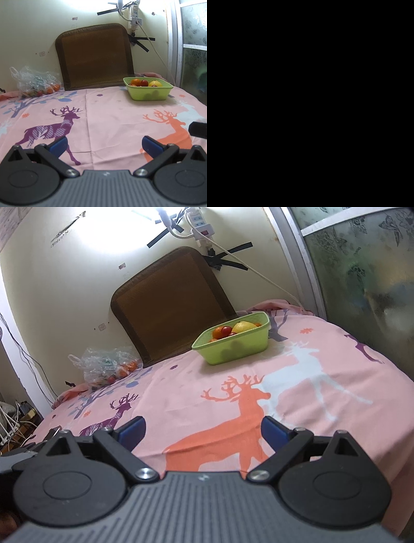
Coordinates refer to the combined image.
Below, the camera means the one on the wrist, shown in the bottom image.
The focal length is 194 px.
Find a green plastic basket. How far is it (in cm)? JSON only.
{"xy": [232, 350], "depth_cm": 38.9}
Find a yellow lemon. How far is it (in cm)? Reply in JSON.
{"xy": [243, 326], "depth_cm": 39.1}
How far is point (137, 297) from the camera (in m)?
0.648
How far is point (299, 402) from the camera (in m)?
0.217
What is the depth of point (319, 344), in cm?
30.8
